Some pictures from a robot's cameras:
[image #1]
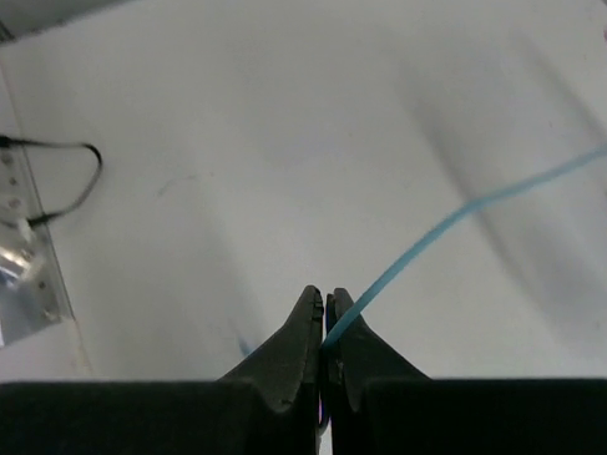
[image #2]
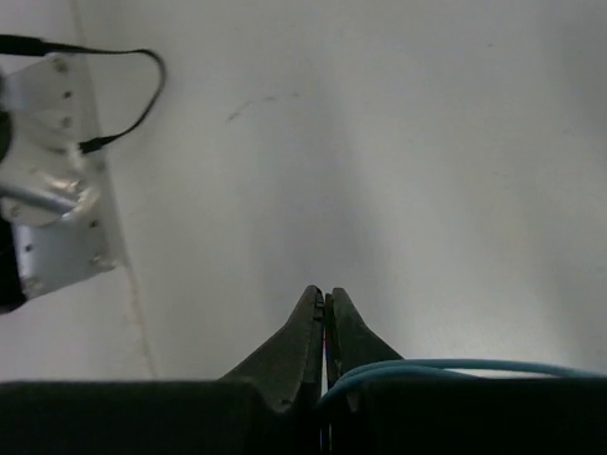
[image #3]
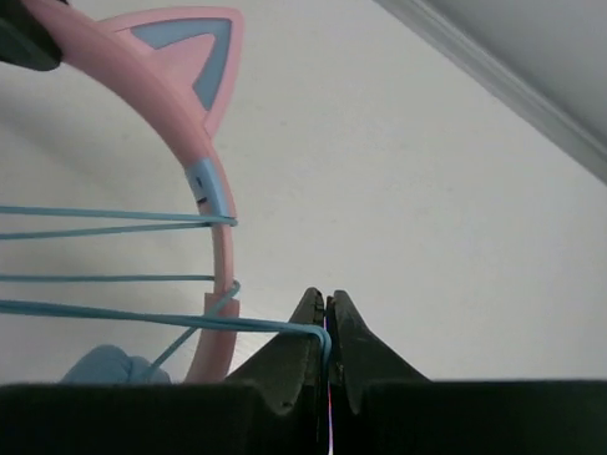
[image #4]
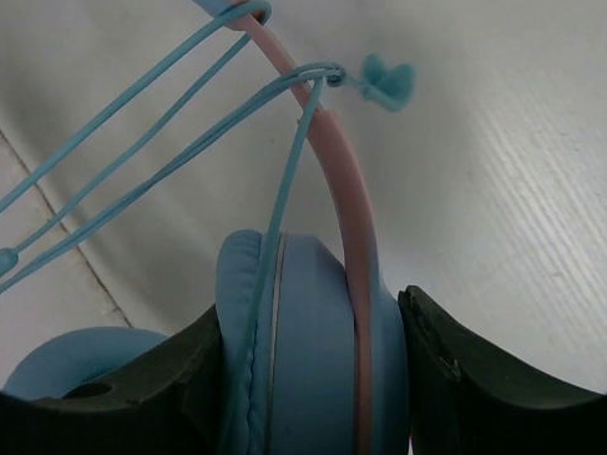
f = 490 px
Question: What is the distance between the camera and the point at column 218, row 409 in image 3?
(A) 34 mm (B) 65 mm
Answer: (A) 34 mm

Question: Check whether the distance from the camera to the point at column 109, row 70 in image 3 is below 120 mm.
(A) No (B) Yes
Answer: (A) No

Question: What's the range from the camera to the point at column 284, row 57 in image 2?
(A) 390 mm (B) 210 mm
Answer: (A) 390 mm

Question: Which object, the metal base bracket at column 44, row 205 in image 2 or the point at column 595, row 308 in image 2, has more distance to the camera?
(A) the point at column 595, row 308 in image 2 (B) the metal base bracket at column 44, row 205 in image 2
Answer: (B) the metal base bracket at column 44, row 205 in image 2

